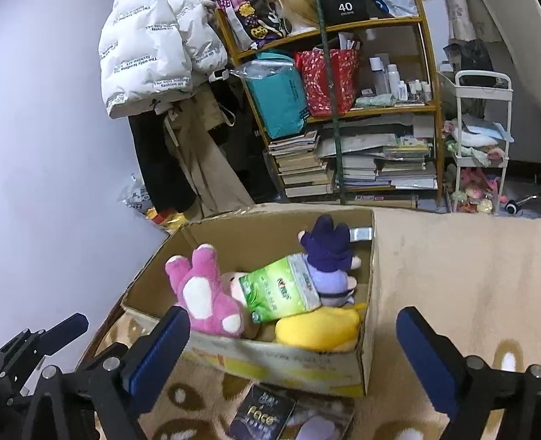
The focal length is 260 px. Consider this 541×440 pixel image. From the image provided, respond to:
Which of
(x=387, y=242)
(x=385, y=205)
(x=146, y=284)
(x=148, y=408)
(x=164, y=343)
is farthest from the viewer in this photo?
(x=385, y=205)

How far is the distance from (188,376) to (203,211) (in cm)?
91.5

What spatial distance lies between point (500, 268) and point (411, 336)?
265mm

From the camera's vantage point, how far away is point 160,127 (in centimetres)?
87.4

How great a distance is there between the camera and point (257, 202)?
1.19 metres

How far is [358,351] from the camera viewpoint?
12.4cm

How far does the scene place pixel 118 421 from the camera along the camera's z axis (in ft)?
0.14

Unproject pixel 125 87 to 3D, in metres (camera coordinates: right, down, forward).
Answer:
(-0.409, -0.369, 0.561)

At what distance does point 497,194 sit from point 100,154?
164.6 centimetres

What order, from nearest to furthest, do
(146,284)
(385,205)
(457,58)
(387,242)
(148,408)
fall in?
1. (148,408)
2. (146,284)
3. (387,242)
4. (457,58)
5. (385,205)

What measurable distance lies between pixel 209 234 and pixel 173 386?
202 mm

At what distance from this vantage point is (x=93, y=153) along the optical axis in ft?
2.97

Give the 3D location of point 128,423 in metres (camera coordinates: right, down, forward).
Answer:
(-0.037, 0.049, 0.041)

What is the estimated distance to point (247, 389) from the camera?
0.23 meters

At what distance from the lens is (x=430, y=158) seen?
836 millimetres

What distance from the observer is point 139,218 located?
1136mm

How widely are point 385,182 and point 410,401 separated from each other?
90.0 centimetres

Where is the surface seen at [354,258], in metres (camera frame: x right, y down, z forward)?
(0.078, 0.036, 0.228)

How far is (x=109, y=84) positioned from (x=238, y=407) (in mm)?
805

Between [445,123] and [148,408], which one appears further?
[445,123]

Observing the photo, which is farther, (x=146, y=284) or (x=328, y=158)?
(x=328, y=158)

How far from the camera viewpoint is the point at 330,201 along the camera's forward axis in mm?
1077

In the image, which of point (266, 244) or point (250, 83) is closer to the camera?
point (266, 244)
